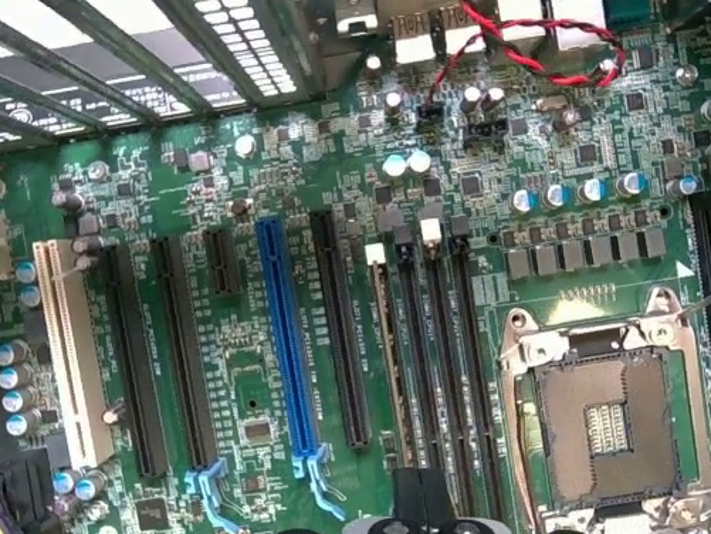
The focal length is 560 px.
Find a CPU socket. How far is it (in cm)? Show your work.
Position in the image: (606, 425)
Edges: (509, 443), (706, 417)
Apparent span = sqrt((706 - 509)^2 + (443 - 417)^2) = 199 px
Real span: about 7.8 cm
Depth = focal length * real span / apparent span = 560 * 7.8 / 199 = 21.9 cm
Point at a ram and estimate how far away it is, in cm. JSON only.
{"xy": [395, 367], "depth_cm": 21.1}
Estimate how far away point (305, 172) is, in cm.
21.8
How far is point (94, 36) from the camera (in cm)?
13.8
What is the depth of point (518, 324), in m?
0.219
